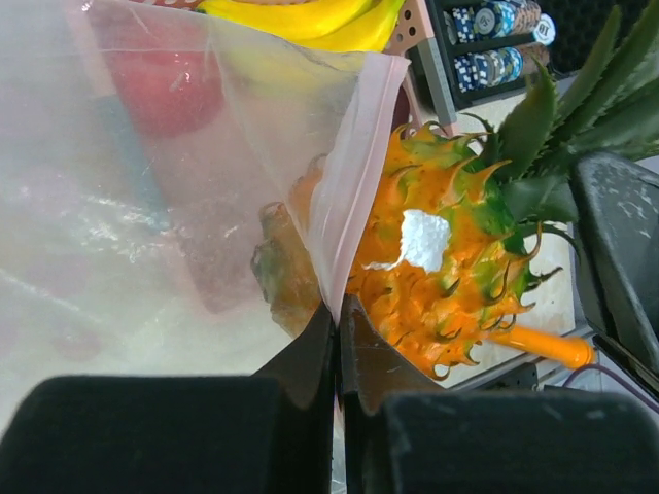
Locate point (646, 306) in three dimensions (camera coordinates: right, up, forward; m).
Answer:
(0.114, -0.021, 0.156)

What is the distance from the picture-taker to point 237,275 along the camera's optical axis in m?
0.372

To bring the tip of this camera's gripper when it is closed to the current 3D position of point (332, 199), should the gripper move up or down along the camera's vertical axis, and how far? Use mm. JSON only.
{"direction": "up", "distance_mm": 35}

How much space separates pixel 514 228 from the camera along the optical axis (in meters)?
0.155

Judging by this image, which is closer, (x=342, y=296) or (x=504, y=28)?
(x=342, y=296)

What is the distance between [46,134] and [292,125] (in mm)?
168

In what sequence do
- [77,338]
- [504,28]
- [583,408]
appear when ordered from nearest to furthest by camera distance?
[583,408]
[77,338]
[504,28]

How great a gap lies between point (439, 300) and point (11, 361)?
28.0 cm

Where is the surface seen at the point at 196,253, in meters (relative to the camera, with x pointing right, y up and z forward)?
(-0.108, -0.006, 0.365)

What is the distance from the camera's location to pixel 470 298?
148mm

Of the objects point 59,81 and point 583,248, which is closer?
point 583,248

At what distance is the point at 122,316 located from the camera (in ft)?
1.090

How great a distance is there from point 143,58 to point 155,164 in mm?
78

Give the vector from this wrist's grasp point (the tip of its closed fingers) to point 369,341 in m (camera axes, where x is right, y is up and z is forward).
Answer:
(0.005, -0.002, -0.046)

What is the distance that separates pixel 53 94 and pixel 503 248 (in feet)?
1.032

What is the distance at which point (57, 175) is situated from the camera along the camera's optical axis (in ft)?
1.018

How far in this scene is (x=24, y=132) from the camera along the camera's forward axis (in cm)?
29.6

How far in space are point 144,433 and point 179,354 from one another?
0.348 metres

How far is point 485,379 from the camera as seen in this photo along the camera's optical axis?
56.7 centimetres

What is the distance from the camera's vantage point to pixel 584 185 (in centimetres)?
15.2

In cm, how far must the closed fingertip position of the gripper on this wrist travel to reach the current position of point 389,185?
4.5

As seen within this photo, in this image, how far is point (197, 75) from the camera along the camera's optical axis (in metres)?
0.346

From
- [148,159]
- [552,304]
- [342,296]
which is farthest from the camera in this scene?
[552,304]

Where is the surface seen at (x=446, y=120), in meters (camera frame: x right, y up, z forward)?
(0.122, 0.132, 0.462)

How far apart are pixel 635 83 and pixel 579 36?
0.525m

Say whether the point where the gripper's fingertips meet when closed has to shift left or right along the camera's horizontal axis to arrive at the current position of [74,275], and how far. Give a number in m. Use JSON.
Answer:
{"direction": "left", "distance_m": 0.181}

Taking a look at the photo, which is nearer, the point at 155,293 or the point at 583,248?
the point at 583,248
